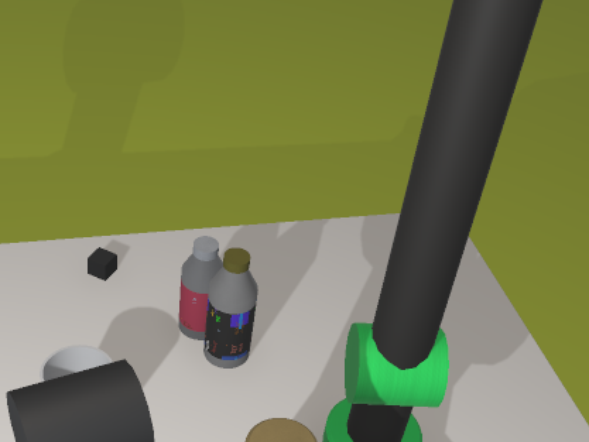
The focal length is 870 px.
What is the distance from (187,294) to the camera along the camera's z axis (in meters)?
1.054

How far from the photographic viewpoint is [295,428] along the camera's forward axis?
0.867 meters

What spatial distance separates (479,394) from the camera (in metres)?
1.081

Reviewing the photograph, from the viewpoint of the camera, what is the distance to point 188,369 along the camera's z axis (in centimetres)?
105.5

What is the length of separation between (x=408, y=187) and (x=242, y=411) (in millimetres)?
385

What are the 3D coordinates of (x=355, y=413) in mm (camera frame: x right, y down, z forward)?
(66, 209, 937)

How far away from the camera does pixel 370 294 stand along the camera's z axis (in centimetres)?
120.1

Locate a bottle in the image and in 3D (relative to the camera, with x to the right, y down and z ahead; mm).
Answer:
[198, 285], at (-113, 77, 1037)

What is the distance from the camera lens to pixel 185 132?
2845mm

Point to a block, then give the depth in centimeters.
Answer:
[102, 263], 114.2 centimeters

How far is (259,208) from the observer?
2.587 meters

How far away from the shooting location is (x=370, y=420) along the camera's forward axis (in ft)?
3.014

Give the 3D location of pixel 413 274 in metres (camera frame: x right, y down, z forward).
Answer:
(0.109, 0.049, 0.796)
